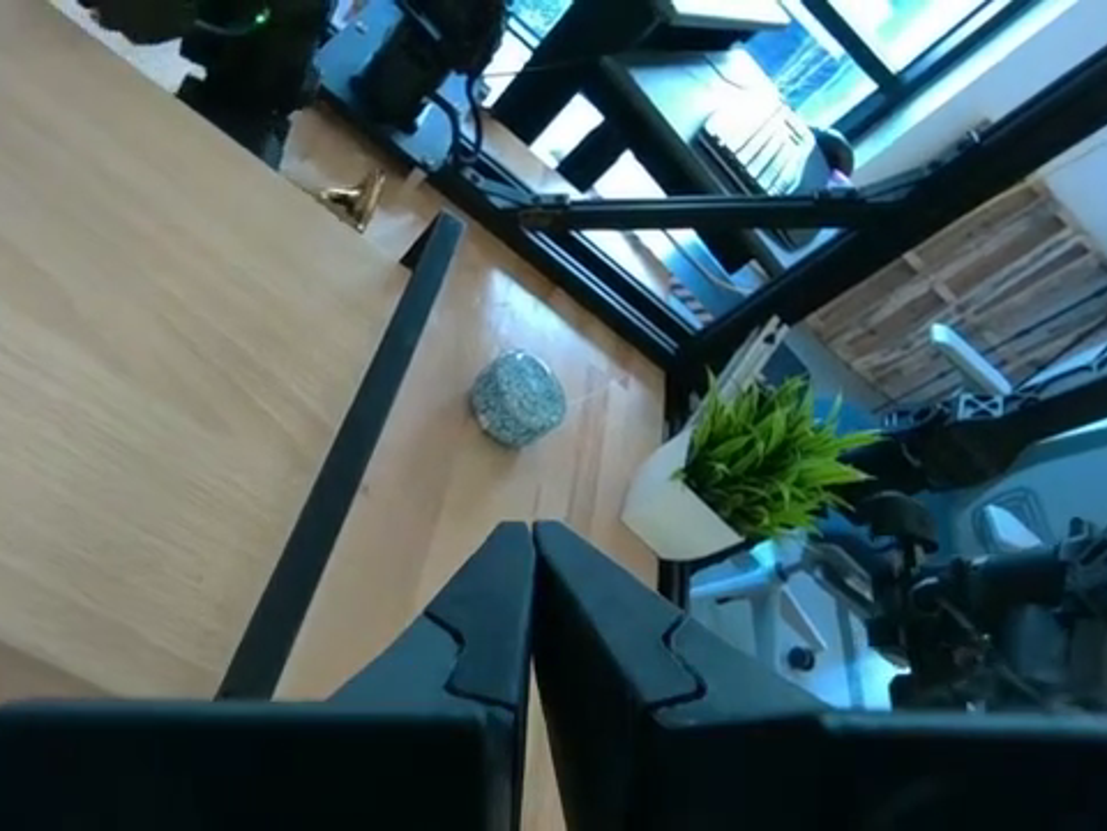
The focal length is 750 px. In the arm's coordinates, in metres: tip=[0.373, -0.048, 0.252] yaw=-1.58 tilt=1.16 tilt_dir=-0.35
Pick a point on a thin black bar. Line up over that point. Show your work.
Thin black bar: at (261, 654)
Where the gripper would land: (284, 701)
Error right in the image ≈ -0.007 m
Error up in the image ≈ 0.009 m
Image right, in the arm's axes = (cos(yaw), sin(yaw)) = (cos(-1.58), sin(-1.58)) = (-0.009, -1.000)
Image up, in the arm's axes = (-sin(yaw), cos(yaw)) = (1.000, -0.009)
Move = error right * image right + error up * image up = -0.007 * (-0.009, -1.000) + 0.009 * (1.000, -0.009) = (0.009, 0.007) m
New position = tip + move = (0.373, -0.048) + (0.009, 0.007) = (0.382, -0.041) m
Distance to move = sqrt(0.009^2 + 0.007^2) = 0.011 m
Lined up before moving (within 0.02 m)? 0.011 < 0.02, so yes
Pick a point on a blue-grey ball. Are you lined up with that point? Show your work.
Blue-grey ball: at (520, 402)
Where the gripper would land: (284, 701)
Error right in the image ≈ 0.191 m
Error up in the image ≈ 0.271 m
Image right, in the arm's axes = (cos(yaw), sin(yaw)) = (cos(-1.58), sin(-1.58)) = (-0.009, -1.000)
Image up, in the arm's axes = (-sin(yaw), cos(yaw)) = (1.000, -0.009)
Move = error right * image right + error up * image up = 0.191 * (-0.009, -1.000) + 0.271 * (1.000, -0.009) = (0.269, -0.193) m
New position = tip + move = (0.373, -0.048) + (0.269, -0.193) = (0.642, -0.241) m
Distance to move = sqrt(0.269^2 + (-0.193)^2) = 0.331 m
Lined up (within 0.02 m)? 0.331 >= 0.02, so no
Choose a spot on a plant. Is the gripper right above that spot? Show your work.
Plant: at (764, 469)
Where the gripper would land: (284, 701)
Error right in the image ≈ 0.326 m
Error up in the image ≈ 0.227 m
Image right, in the arm's axes = (cos(yaw), sin(yaw)) = (cos(-1.58), sin(-1.58)) = (-0.009, -1.000)
Image up, in the arm's axes = (-sin(yaw), cos(yaw)) = (1.000, -0.009)
Move = error right * image right + error up * image up = 0.326 * (-0.009, -1.000) + 0.227 * (1.000, -0.009) = (0.224, -0.328) m
New position = tip + move = (0.373, -0.048) + (0.224, -0.328) = (0.597, -0.376) m
Distance to move = sqrt(0.224^2 + (-0.328)^2) = 0.397 m
Lined up (within 0.02 m)? 0.397 >= 0.02, so no
